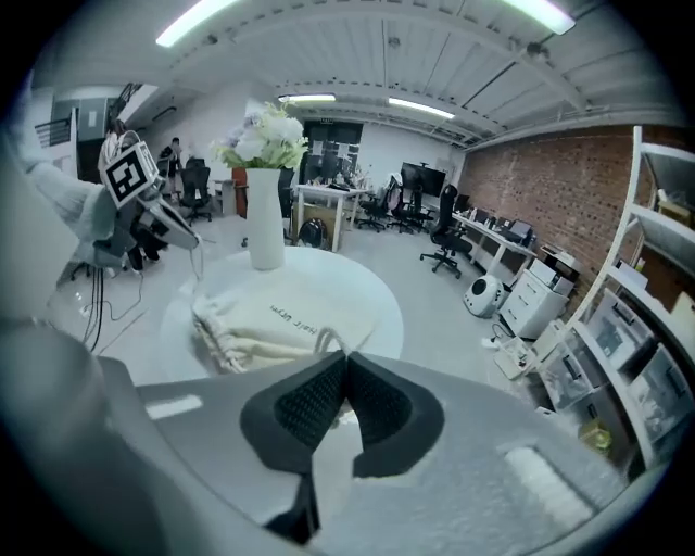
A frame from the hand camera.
Prompt: Say whether pixel 317,236 sits closer to the lens than the puckered bag near 273,327 does.
A: No
B: Yes
Response: A

Prompt: Need to know the nearer one: pixel 437,248 or pixel 463,375.
A: pixel 463,375
B: pixel 437,248
Response: A

Prompt: closest to cam between pixel 304,350 and pixel 472,219?
A: pixel 472,219
B: pixel 304,350
Response: B

